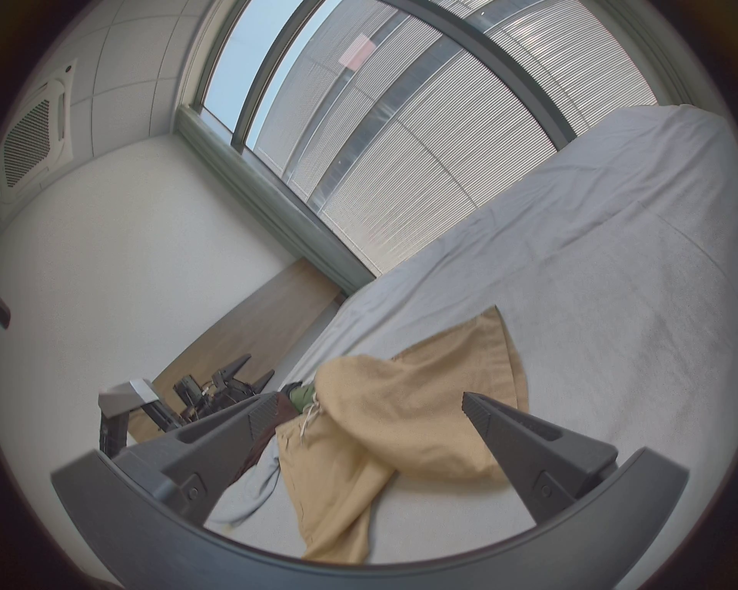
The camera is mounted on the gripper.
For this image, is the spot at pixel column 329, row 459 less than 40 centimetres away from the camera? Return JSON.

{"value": true}

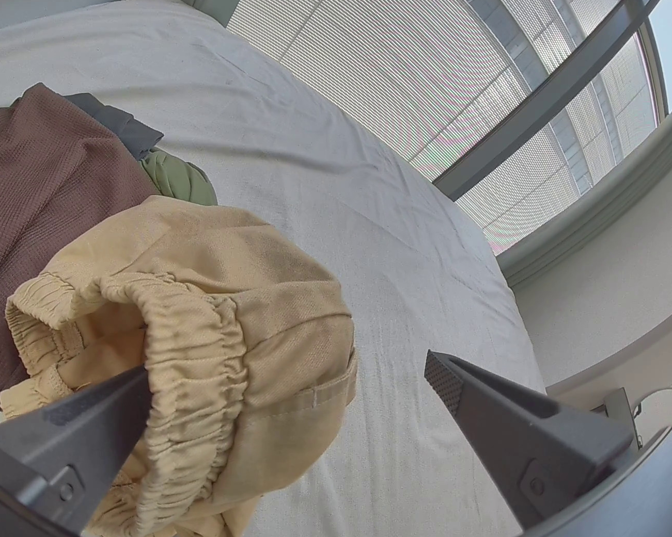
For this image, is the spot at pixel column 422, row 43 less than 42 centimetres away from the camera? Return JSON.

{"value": false}

